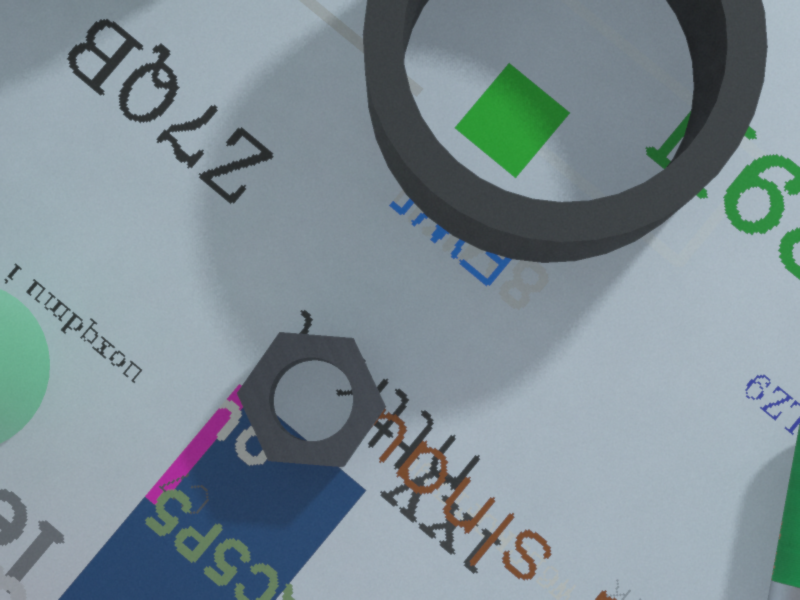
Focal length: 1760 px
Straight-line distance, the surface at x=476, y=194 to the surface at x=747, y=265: nine centimetres.
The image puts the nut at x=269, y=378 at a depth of forty-four centimetres.
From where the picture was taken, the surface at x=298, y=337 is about forty-four centimetres away.
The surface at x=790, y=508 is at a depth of forty-three centimetres.
